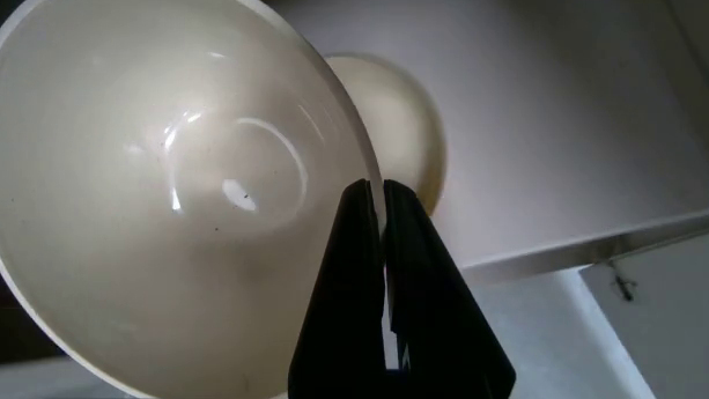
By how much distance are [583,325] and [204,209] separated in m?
0.560

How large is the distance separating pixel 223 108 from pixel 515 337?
54.4cm

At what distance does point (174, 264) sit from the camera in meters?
0.173

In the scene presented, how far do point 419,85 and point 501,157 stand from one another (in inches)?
2.35

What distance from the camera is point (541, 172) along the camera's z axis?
0.208 meters

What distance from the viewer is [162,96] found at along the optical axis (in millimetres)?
162

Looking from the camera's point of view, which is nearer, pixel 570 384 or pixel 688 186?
pixel 688 186

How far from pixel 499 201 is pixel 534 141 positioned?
37 mm

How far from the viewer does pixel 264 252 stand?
0.173 m

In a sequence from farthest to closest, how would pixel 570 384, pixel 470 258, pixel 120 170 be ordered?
pixel 570 384 → pixel 470 258 → pixel 120 170

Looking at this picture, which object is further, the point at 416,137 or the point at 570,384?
the point at 570,384

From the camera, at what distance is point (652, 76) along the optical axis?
196 millimetres

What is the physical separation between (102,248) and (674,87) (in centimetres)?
29.3

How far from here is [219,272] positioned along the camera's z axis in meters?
0.174

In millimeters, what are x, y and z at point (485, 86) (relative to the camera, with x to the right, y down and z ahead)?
(68, -59, 197)

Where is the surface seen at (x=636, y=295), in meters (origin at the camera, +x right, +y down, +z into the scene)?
(0.247, 0.084, 0.331)

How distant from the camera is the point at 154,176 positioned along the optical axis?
17.5cm

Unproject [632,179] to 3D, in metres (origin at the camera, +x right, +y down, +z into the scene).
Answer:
(0.153, -0.011, 0.209)

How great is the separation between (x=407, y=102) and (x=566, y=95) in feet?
0.263

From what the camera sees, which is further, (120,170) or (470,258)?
(470,258)

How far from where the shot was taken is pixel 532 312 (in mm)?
557

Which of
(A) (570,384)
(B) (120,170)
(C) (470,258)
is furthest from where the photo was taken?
(A) (570,384)

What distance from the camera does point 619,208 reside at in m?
0.214
